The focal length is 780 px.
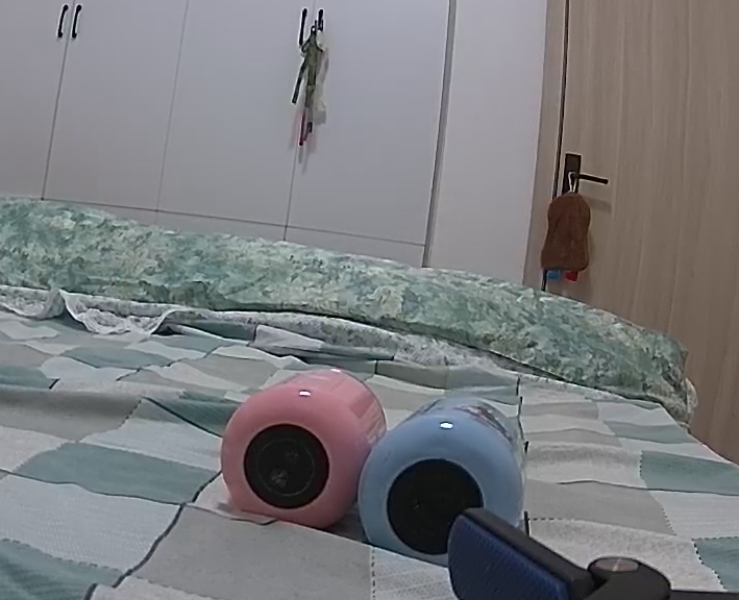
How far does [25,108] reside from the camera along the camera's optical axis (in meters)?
2.505

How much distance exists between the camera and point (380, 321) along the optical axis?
1.155 meters

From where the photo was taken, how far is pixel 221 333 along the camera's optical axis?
1123mm

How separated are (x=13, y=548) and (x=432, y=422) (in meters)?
0.203

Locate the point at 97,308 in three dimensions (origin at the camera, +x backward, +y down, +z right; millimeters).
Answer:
(-1149, 13, -419)

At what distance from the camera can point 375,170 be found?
239.6 cm

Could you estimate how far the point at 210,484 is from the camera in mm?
463

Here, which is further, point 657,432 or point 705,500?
point 657,432

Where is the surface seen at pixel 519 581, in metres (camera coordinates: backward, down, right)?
(-0.111, 0.042, 0.024)

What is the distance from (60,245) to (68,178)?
1.266 meters

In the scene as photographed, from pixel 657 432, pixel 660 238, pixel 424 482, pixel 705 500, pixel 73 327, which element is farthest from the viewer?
pixel 660 238

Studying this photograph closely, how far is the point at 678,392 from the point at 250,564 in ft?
3.487

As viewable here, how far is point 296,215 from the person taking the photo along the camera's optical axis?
95.18 inches

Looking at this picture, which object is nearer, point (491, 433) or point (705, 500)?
point (491, 433)

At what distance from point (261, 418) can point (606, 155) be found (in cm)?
215.1

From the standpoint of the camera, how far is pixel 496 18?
92.79 inches

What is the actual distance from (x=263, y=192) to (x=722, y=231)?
1.486 m

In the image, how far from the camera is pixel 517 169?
2359mm

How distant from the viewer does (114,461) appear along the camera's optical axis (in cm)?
46.8

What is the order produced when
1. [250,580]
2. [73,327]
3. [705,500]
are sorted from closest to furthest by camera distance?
[250,580] → [705,500] → [73,327]

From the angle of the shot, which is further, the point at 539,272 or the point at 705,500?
the point at 539,272

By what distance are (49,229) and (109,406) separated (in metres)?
0.927

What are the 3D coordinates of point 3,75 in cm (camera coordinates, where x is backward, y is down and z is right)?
(-251.4, -84.1, -129.6)
